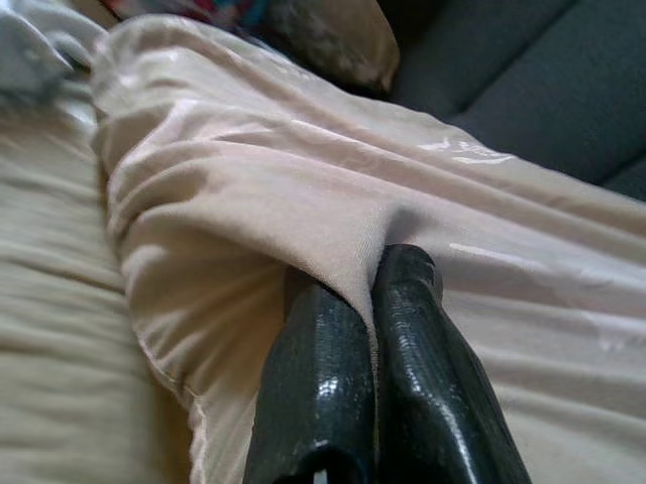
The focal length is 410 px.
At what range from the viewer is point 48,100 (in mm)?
353

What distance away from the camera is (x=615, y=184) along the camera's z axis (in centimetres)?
45.3

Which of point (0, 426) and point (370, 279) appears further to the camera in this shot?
point (0, 426)

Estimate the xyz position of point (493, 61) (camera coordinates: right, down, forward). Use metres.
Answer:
(0.267, -0.285, 0.634)

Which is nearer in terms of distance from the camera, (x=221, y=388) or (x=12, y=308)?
(x=221, y=388)

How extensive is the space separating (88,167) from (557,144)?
532 mm

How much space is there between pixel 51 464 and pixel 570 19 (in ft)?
2.357

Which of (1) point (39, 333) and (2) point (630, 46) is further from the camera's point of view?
(2) point (630, 46)

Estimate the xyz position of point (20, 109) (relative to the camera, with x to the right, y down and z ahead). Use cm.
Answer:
(-25.0, -10.9, 33.4)

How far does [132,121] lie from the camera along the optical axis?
11.25 inches

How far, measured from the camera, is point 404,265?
0.238ft

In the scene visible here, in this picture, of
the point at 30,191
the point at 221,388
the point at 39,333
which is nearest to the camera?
the point at 221,388

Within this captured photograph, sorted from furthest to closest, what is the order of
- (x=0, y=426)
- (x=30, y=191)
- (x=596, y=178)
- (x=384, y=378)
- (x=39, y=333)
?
(x=596, y=178) → (x=30, y=191) → (x=39, y=333) → (x=0, y=426) → (x=384, y=378)

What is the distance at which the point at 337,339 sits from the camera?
0.061 meters

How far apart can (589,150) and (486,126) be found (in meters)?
0.160

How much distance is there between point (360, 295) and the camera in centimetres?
6.6

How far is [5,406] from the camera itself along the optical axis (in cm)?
21.1

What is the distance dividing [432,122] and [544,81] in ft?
0.634

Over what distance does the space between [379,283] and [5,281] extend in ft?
0.901

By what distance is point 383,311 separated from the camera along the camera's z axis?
0.065 m

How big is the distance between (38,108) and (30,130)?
27mm

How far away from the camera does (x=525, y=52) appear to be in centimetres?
59.2

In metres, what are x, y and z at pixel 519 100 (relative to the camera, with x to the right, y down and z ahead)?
(0.281, -0.203, 0.578)
